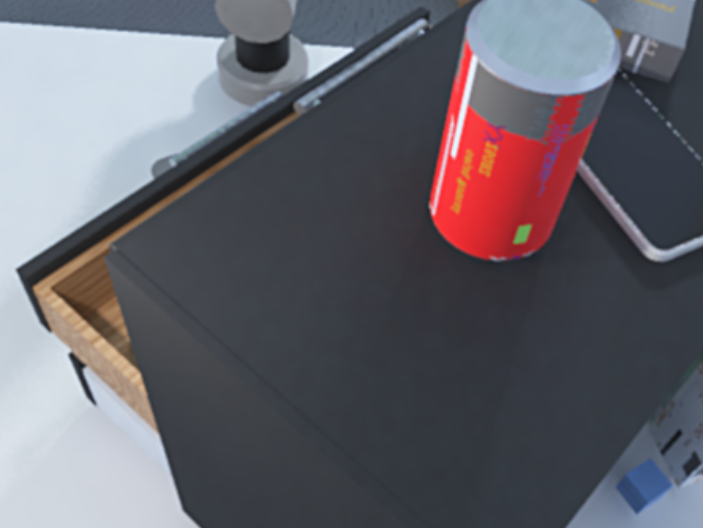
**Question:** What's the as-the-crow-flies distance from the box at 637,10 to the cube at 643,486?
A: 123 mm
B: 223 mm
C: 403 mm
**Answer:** C

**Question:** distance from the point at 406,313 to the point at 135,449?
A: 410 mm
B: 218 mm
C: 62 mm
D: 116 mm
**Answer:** A

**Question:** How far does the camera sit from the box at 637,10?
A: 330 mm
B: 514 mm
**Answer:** B

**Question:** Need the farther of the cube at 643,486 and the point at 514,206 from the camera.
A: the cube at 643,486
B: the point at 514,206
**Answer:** A

